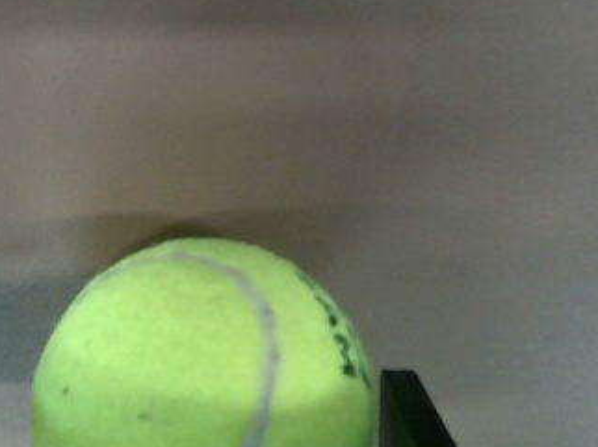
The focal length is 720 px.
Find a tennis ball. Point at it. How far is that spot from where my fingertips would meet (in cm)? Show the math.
Where the fingertips would meet: at (183, 388), depth ≈ 16.4 cm
Tennis ball: at (203, 407), depth ≈ 12.1 cm
Ahead = object depth - fingertip depth = 12.1 - 16.4 = -4.3 cm
Right of the fingertips ≈ 0.6 cm
Down from the fingertips ≈ -1.2 cm
Straight-line distance = √(ahead² + right² + down²) = √((-4.3)² + 0.6² + (-1.2)²) = 4.5 cm
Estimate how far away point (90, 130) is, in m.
0.142
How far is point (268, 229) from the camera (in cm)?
16.1
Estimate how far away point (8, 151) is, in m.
0.142
